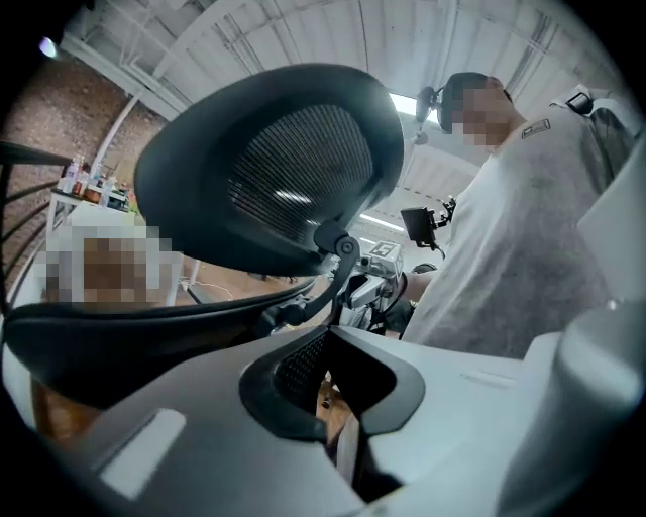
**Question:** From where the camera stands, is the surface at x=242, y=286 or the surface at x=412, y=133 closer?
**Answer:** surface at x=412, y=133

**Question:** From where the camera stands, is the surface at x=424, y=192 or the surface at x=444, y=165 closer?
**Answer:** surface at x=444, y=165

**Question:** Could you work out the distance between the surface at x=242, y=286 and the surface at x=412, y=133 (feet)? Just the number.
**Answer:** 11.0

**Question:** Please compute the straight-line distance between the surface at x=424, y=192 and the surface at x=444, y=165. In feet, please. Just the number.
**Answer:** 3.0

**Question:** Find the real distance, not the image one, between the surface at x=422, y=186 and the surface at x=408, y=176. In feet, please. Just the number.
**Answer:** 1.2

